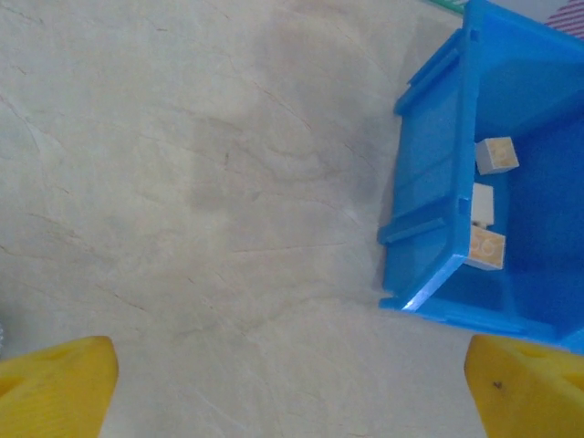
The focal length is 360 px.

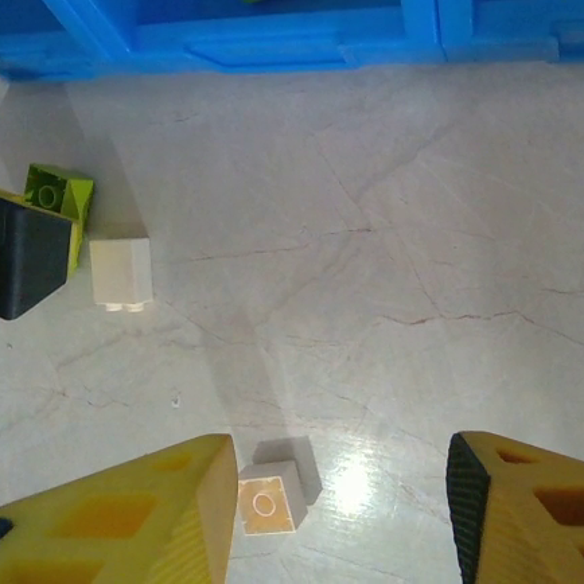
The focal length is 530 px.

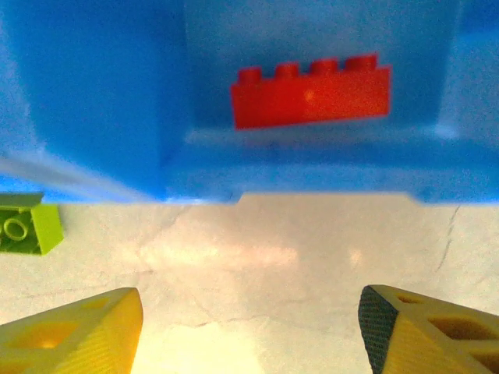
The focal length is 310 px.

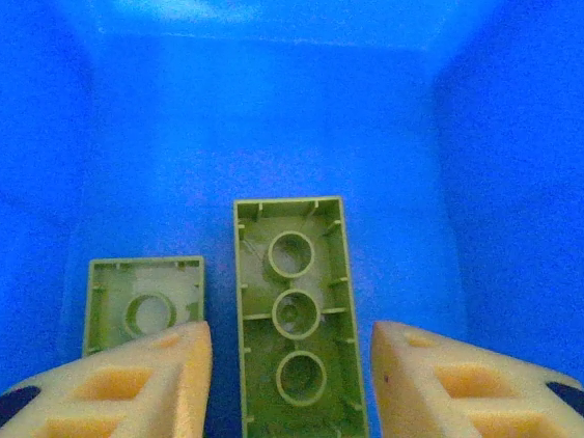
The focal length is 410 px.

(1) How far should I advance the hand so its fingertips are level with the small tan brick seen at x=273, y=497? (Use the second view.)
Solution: about 12.9 centimetres
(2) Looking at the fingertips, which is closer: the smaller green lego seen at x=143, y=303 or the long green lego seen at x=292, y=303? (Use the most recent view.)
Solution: the long green lego
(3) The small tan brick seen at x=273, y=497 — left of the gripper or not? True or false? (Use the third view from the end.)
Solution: true
